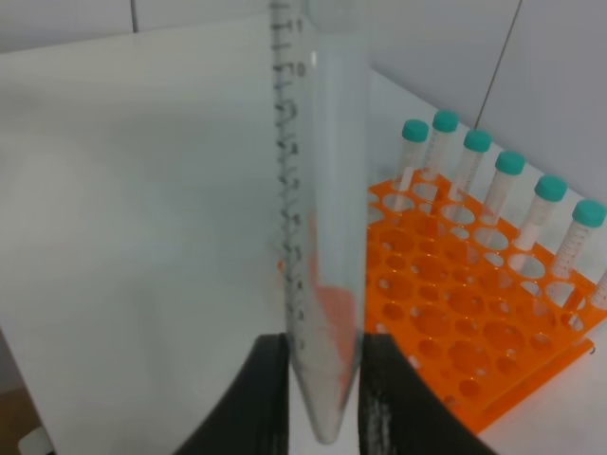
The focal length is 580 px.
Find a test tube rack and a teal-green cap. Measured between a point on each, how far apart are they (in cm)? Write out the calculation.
Test tube rack: pixel (486, 331), depth ≈ 38.8 cm
Teal-green cap: pixel (415, 130), depth ≈ 46.3 cm
Gap in the image plane ≈ 15.1 cm
Depth gap = 46.3 - 38.8 = 7.5 cm
Distance = √(gap in the image plane² + depth gap²) = √(15.1² + 7.5²) = 16.9 cm
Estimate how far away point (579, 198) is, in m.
0.622
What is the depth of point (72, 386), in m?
0.377
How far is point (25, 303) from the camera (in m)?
0.423
